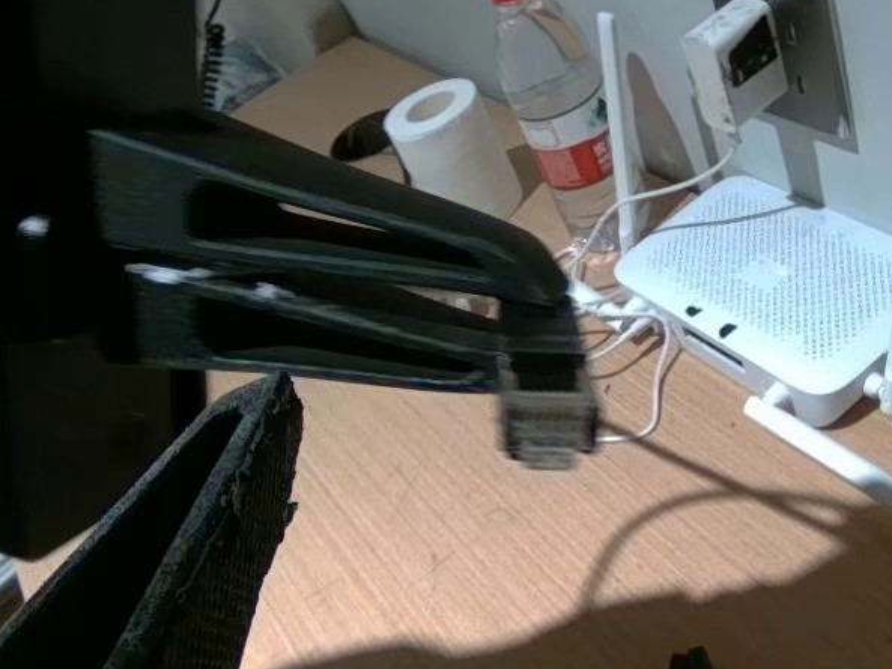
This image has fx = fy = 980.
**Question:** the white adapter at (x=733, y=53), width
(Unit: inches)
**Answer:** 2.0

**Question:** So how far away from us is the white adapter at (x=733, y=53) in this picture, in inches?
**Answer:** 20.7

